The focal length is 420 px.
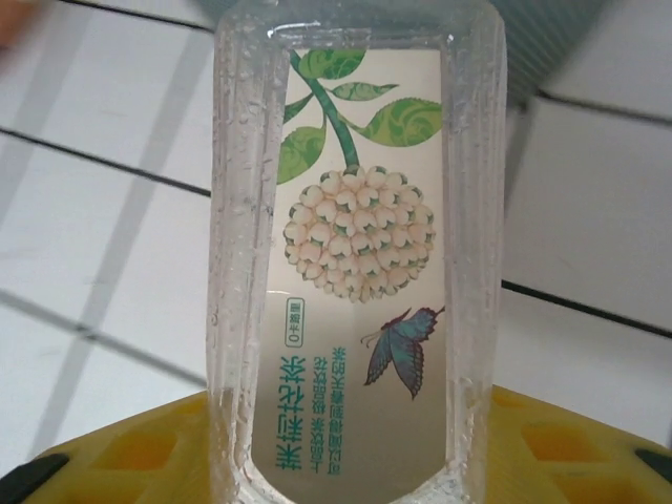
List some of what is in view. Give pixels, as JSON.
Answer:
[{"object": "clear bottle", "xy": [357, 242]}]

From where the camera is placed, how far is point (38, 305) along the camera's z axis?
25.1 centimetres

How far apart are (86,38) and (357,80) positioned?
0.280 metres

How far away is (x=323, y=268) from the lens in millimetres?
84

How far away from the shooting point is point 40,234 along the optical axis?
25.9 cm

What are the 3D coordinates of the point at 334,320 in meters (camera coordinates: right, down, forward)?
(0.000, 0.013, 0.083)

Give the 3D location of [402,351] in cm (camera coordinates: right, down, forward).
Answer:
(1.3, 1.9, 8.2)

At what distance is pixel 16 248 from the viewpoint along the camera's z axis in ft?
0.854

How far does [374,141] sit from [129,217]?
210 mm

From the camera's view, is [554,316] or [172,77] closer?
[554,316]

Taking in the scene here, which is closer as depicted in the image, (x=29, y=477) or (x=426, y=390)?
(x=29, y=477)

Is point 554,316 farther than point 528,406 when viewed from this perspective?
Yes

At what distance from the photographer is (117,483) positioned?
57mm

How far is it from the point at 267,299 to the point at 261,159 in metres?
0.029

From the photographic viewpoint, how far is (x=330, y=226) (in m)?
0.084

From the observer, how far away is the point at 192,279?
23.5 centimetres

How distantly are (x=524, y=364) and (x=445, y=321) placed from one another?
0.451 feet

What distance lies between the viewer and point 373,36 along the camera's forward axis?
0.086 metres
